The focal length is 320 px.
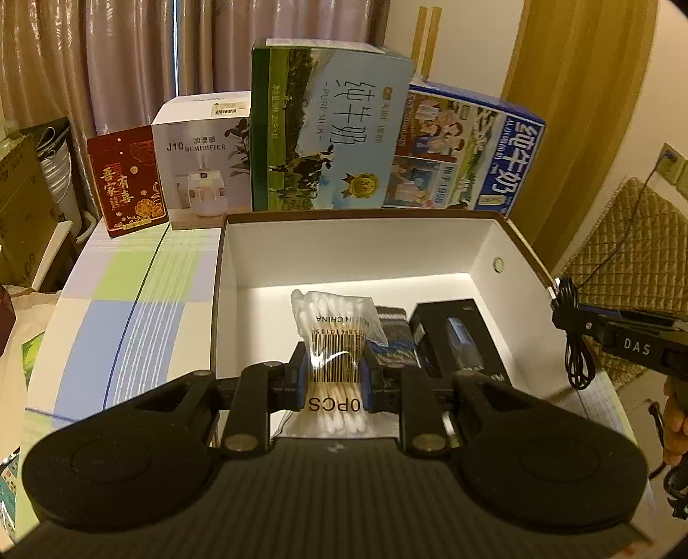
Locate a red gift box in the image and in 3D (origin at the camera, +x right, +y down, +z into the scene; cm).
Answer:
(127, 181), at (-30.3, -13.3, 38.1)

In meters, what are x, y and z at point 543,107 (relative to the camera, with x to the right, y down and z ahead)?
(0.441, -0.351, 0.508)

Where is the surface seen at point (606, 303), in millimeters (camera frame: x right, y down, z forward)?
(748, 86, 649)

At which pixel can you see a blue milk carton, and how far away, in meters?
(469, 151), 0.472 meters

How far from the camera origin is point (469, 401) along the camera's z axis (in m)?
0.076

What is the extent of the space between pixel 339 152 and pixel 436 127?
164mm

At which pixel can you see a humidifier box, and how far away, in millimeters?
[202, 159], 383 millimeters

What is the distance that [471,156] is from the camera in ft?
1.575

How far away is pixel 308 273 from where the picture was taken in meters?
0.393

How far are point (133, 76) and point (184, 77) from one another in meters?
0.260

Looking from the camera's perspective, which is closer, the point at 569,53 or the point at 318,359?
the point at 318,359

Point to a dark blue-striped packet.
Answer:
(394, 331)

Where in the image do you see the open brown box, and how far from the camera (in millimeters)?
(512, 247), 358 millimeters

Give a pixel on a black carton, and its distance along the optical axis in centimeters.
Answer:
(460, 340), 32.0 centimeters

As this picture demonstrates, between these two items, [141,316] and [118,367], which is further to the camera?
[141,316]

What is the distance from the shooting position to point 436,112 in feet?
1.392

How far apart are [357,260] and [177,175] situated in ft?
0.893

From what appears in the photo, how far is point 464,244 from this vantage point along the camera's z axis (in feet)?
1.340

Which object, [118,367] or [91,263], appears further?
[91,263]

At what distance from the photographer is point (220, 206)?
443mm

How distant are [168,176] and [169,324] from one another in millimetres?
203

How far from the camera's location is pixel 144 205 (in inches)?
16.63

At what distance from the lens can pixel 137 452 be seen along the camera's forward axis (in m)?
0.049
